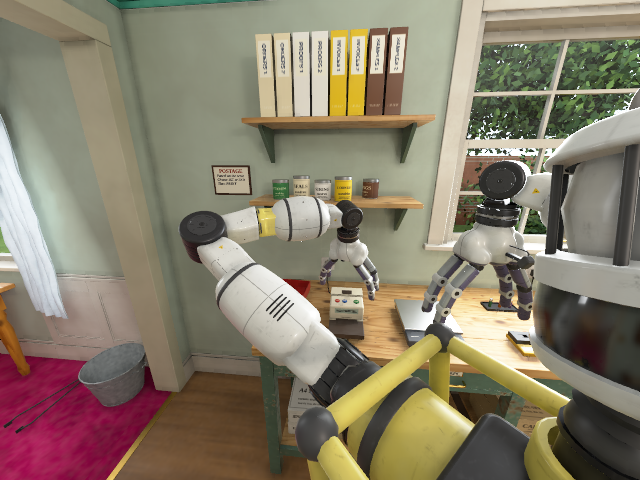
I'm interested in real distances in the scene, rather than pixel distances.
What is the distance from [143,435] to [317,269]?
1.477 metres

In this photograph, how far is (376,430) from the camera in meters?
0.378

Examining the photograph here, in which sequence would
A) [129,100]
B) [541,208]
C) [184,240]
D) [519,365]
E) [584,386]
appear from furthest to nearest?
[129,100]
[519,365]
[184,240]
[541,208]
[584,386]

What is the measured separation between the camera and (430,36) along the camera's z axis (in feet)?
3.788

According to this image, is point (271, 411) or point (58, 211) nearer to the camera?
point (271, 411)

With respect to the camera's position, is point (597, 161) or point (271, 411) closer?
point (597, 161)

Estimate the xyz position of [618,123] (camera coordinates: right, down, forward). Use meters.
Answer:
(0.224, -0.087, 0.183)

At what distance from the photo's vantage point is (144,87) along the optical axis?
135.4 centimetres

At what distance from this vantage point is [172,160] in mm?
1466

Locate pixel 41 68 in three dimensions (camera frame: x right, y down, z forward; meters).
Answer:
(-1.572, -0.968, 1.377)

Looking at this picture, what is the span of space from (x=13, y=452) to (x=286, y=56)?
2616 millimetres

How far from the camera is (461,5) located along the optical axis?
1.099 m

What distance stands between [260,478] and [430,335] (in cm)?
148.2

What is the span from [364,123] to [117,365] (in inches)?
95.10

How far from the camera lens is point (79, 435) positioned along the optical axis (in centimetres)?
150.4

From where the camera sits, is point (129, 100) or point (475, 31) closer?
point (475, 31)

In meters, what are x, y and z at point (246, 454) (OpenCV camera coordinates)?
(-0.425, 1.240, 1.411)

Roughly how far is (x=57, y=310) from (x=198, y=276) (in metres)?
1.094

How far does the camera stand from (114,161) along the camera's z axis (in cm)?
128.4

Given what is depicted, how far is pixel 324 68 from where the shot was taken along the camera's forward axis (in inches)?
40.09

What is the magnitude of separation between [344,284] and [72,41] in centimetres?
182.0

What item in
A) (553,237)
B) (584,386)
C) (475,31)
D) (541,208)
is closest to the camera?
(584,386)

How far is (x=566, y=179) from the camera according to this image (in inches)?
10.64
